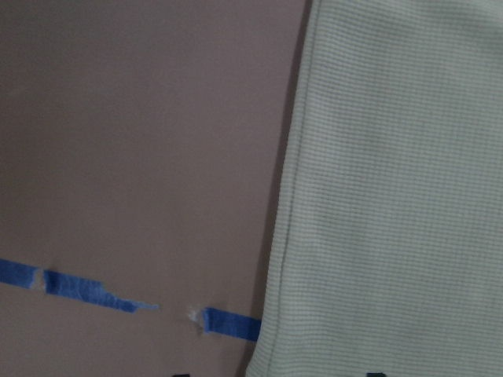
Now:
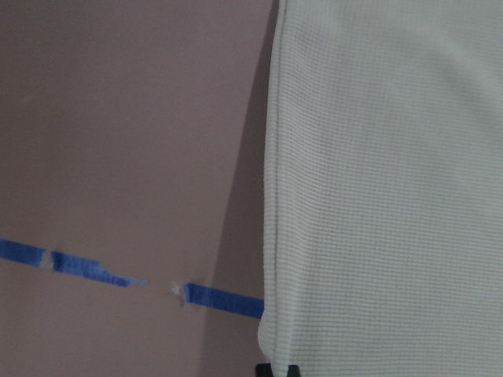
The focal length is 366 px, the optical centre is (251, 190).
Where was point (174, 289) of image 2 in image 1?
[190, 315]
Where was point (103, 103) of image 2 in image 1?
[107, 94]
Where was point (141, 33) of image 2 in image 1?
[153, 12]
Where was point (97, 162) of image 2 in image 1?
[100, 165]
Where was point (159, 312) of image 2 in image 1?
[172, 342]
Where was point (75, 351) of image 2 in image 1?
out of view
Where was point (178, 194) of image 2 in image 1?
[196, 202]
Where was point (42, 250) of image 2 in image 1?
[34, 269]
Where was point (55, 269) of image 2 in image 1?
[48, 290]
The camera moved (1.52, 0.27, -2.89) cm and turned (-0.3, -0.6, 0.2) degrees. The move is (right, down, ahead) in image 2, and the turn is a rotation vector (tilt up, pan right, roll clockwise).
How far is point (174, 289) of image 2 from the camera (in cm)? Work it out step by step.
In image 1: (190, 315)
Lens distortion: small
Without the rotation = (190, 315) rotated by (0.3, 0.6, -0.2) degrees = (194, 313)
Disparity in y = 313 - 289 = 24 px
Pixels from centre = 313 - 190 = 123 px
Depth = (focal length × move down - pixels from centre × move ahead) / disparity = (366 × 0.27 - 123 × (-2.89)) / 24 = (98.82 - (-355.47)) / 24 = 454.29 / 24 = 18.9 cm
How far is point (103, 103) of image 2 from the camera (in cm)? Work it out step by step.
In image 1: (107, 94)
Lens distortion: small
Without the rotation = (107, 94) rotated by (0.3, 0.6, -0.2) degrees = (111, 93)
Disparity in y = 93 - 103 = -10 px
Pixels from centre = 93 - 190 = -97 px
Depth = (focal length × move down - pixels from centre × move ahead) / disparity = (366 × 0.27 - (-97) × (-2.89)) / (-10) = (98.82 - 280.33) / (-10) = -181.51 / (-10) = 18.2 cm
